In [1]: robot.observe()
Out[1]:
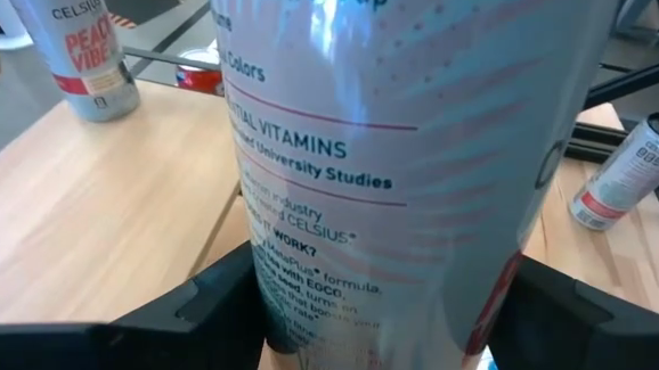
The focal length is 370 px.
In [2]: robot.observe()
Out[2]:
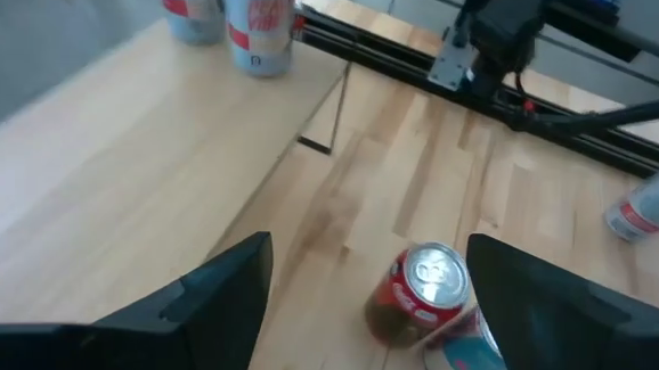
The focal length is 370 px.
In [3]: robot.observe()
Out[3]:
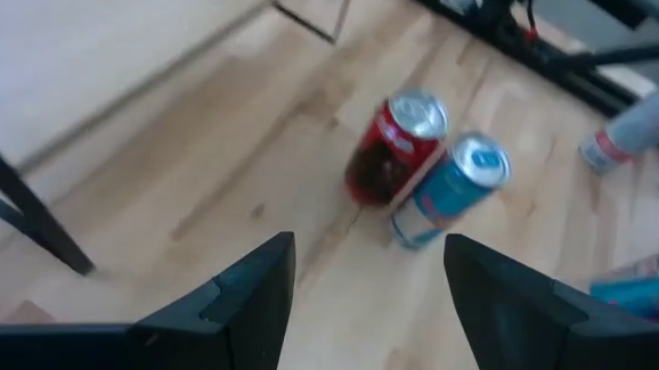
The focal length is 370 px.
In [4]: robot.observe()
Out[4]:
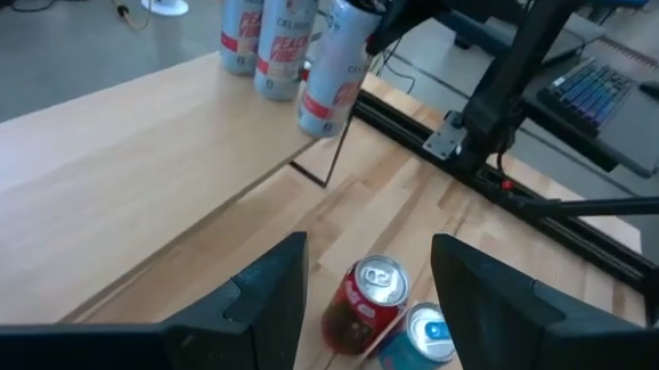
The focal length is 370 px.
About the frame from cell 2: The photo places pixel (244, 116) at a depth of 0.322 m.
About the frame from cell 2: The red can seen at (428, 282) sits 0.281 m from the camera.
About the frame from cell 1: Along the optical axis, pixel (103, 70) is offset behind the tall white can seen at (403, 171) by 0.252 m.
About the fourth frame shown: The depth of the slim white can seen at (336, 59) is 0.348 m.
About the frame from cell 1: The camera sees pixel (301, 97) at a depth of 0.050 m.
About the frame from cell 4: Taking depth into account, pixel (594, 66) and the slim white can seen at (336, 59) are 1.071 m apart.
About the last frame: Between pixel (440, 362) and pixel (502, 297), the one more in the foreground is pixel (502, 297).
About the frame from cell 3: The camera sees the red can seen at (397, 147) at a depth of 0.304 m.
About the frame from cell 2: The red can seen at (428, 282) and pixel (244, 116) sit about 0.205 m from each other.
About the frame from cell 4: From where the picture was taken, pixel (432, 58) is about 2.995 m away.
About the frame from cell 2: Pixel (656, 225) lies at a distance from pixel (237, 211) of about 0.507 m.
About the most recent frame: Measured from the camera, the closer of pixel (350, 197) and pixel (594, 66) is pixel (350, 197).
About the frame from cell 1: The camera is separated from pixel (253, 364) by 0.084 m.
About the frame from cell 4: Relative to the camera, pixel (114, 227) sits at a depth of 0.291 m.
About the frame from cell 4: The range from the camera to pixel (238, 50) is 0.447 m.
